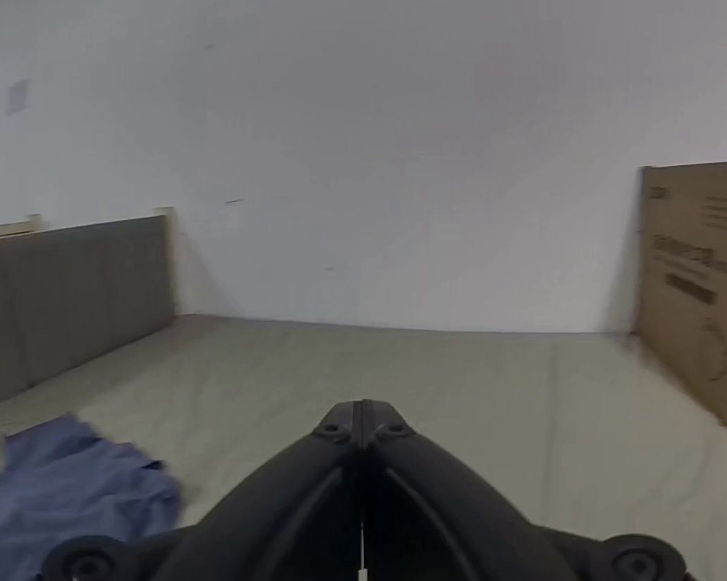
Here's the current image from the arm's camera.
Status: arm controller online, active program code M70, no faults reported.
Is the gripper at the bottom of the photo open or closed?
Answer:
It is closed.
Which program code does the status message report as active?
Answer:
M70
Find the depth of the surface at <274, 476>. Give it in cm. Leave out the unit.
Answer:
7.9
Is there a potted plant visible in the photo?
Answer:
No, there is not.
Find the depth of the olive-green bed sheet @ <525, 402>. Give it in cm. Leave out the unit.
Answer:
73.4
farther from camera: the surface at <254, 8> than the surface at <94, 133>? Answer yes or no.
Answer:
no
the surface at <551, 258> vs the surface at <78, 299>, which is further away
Answer:
surface at <551, 258>
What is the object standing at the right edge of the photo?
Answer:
It is a brown cardboard box with printing on its side.
